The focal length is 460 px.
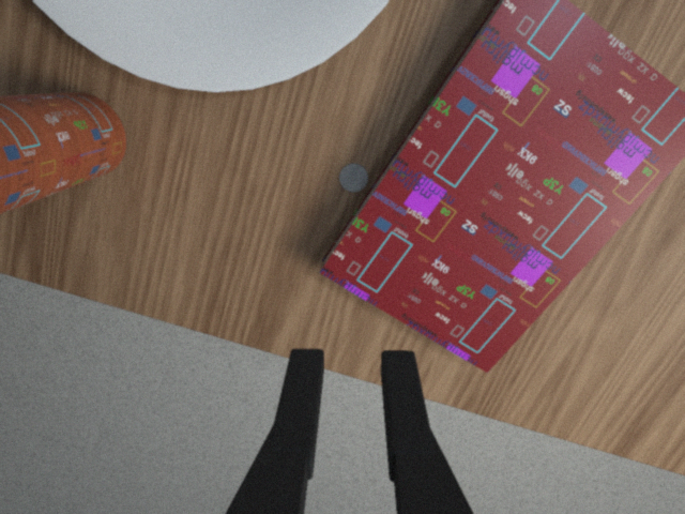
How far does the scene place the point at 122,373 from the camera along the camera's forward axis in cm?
132.9

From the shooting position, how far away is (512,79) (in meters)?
0.264

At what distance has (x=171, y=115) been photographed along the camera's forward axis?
0.300 meters

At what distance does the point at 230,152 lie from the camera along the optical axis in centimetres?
30.8

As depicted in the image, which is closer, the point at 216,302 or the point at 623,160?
the point at 623,160

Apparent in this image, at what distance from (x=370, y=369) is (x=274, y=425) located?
0.884ft

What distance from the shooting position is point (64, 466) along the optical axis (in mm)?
1465

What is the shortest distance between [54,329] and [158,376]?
310 millimetres

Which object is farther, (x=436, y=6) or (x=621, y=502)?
(x=621, y=502)

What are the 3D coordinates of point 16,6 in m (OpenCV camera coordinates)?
(-0.197, -0.151, 0.281)

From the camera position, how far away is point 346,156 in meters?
0.306

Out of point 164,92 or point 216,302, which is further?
point 216,302

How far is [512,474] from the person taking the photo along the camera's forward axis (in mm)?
1414

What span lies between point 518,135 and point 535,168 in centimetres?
2.3

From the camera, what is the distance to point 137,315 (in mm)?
1259

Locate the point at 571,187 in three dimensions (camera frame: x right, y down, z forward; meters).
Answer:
(0.140, -0.042, 0.285)

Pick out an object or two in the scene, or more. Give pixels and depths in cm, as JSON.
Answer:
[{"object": "coin", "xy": [353, 177], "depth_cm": 30.9}, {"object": "book", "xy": [511, 179], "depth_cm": 28.5}, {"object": "can", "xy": [55, 144], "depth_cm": 23.2}]

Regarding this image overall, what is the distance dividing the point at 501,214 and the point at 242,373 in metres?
1.148
